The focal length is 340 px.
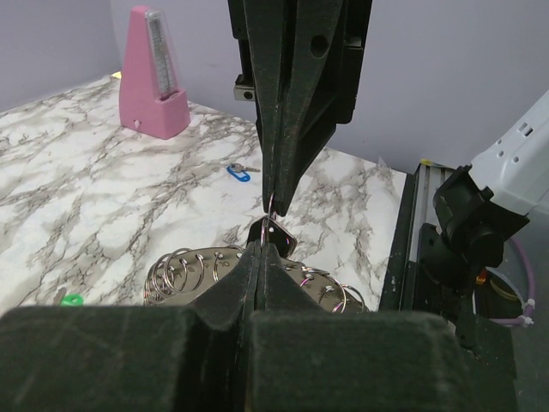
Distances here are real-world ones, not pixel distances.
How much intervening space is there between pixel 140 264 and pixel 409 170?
0.56 meters

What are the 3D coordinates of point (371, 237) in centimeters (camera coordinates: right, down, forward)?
(14.0, 4.0, 49.3)

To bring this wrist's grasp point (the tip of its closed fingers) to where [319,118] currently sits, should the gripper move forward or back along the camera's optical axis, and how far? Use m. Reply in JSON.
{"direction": "forward", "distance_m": 0.053}

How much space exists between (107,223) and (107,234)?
21 millimetres

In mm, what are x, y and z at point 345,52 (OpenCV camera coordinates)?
(36, -83, 176)

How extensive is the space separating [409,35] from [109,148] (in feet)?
1.79

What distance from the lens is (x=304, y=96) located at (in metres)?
0.16

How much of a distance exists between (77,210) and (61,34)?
1.460 feet

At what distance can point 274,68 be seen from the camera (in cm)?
15.6

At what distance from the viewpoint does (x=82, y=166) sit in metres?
0.52

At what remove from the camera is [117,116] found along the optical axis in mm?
651

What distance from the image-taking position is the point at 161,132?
23.76 inches

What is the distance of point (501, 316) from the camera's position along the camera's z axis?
0.42m

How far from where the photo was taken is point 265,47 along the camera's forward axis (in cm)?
15.5

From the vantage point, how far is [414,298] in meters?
0.41

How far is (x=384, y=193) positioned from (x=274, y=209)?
458 mm

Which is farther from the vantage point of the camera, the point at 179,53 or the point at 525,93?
the point at 179,53

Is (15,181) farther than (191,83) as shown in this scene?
No

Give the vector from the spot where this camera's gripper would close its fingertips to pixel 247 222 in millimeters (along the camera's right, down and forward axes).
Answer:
(-35, -1, 328)

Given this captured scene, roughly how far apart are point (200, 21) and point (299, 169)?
2.126 feet

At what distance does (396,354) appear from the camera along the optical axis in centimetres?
3.1

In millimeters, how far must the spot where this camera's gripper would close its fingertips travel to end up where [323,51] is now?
95

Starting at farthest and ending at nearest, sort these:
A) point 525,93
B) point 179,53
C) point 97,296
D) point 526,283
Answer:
point 179,53 > point 525,93 > point 526,283 > point 97,296

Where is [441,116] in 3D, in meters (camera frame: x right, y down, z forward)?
(0.307, -0.175, 0.622)

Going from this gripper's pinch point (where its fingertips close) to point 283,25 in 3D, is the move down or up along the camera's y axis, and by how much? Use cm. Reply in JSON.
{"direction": "up", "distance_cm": 10.2}

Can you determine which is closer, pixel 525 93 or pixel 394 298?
pixel 394 298

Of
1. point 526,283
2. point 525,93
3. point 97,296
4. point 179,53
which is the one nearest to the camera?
point 97,296
